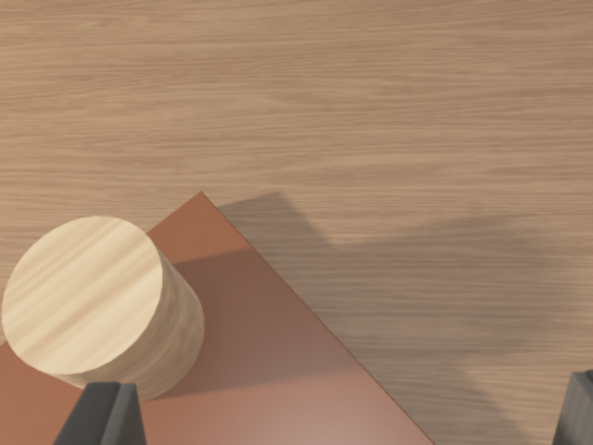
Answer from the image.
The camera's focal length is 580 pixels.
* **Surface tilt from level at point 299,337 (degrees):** 0
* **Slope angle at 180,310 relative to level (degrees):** 90
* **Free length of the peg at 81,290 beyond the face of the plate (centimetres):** 5
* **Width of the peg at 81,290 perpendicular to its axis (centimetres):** 5
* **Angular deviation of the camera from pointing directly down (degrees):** 28
